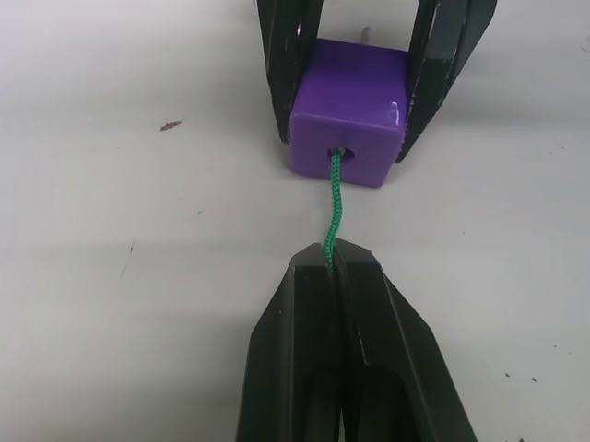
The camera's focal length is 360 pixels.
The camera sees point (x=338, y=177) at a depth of 4.1 inches.
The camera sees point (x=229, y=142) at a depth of 4.8 inches.
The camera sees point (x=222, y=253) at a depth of 4.1 inches.
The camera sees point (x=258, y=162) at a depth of 4.6 inches.
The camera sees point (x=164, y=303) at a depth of 3.9 inches.
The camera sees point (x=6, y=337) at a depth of 3.8 inches.
